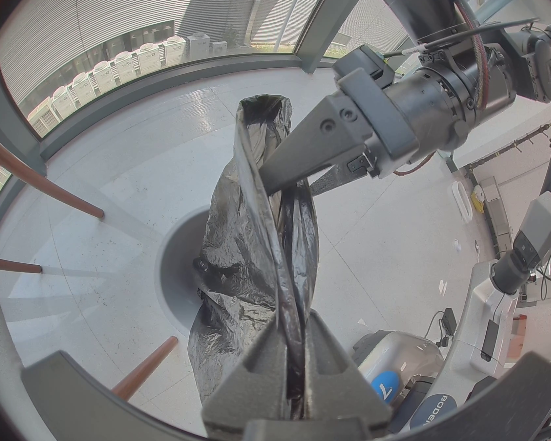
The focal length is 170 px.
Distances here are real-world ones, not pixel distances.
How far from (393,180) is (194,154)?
3.208 ft

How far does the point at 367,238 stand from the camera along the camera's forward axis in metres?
0.648

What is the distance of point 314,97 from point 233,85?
442 mm

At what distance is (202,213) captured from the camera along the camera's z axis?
0.267 m

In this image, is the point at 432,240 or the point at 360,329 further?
the point at 432,240

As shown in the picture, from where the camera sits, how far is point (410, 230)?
759mm

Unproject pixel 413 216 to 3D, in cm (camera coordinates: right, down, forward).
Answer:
(79.1, -2.5, 79.8)

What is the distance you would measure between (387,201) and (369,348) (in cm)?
69.1

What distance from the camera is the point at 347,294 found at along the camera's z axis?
55.7 centimetres

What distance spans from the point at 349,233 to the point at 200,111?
76.0 centimetres

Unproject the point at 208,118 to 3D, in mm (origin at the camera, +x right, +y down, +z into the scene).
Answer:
(-262, -392, 579)

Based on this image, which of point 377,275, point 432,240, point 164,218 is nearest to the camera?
point 164,218

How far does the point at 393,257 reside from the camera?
2.202 ft

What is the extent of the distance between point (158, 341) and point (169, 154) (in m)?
0.566

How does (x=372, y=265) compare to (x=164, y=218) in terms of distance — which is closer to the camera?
(x=164, y=218)

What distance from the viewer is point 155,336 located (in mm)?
359

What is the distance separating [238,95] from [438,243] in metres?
1.470

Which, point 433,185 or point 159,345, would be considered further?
point 433,185

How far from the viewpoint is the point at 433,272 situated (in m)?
0.762

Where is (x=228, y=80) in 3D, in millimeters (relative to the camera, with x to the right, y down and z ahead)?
(-237, -662, 659)

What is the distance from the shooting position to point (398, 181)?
831 mm

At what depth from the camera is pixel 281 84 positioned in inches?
29.77

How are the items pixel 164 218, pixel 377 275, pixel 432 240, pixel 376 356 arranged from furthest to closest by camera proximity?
1. pixel 432 240
2. pixel 377 275
3. pixel 164 218
4. pixel 376 356
